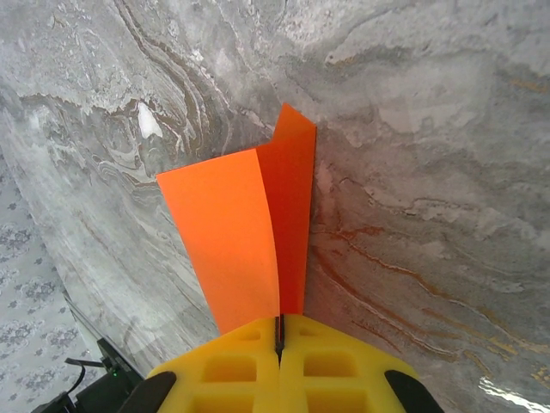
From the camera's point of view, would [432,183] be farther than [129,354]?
No

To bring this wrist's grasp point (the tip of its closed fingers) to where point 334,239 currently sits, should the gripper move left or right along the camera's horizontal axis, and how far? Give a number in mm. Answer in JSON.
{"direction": "right", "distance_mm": 18}

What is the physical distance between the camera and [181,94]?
0.136 m

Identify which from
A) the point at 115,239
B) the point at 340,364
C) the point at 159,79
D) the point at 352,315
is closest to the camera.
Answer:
the point at 340,364

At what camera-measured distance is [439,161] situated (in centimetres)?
7.7

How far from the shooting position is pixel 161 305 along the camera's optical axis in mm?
259

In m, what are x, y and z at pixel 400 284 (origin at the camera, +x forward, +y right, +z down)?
(0.098, 0.036, 0.023)

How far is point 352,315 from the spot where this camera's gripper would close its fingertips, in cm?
3.4

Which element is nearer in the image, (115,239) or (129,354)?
(115,239)

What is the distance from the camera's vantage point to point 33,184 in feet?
1.464

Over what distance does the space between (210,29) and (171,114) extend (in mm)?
48

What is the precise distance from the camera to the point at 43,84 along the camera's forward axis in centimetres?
25.7

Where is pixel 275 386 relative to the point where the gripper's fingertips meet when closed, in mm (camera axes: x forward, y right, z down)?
(-35, -1, -4)

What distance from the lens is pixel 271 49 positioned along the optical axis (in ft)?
0.319

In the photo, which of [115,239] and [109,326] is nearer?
[115,239]

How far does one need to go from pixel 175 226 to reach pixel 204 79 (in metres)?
0.092

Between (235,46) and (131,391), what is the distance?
0.500 metres

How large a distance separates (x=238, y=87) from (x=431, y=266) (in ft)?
0.266

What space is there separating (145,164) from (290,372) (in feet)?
0.502

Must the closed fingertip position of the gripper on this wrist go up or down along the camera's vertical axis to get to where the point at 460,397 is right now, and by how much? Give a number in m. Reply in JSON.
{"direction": "down", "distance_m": 0.021}

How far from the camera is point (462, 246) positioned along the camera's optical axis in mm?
81

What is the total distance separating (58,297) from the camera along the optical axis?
2.220ft

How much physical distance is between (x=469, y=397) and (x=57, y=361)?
826 mm

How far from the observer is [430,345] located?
9.8 centimetres

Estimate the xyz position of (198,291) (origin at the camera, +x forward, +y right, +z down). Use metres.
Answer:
(0.200, -0.047, 0.050)

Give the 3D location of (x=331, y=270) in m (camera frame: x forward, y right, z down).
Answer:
(0.115, 0.019, 0.022)

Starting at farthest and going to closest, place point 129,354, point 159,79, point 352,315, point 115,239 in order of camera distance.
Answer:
point 129,354, point 115,239, point 159,79, point 352,315
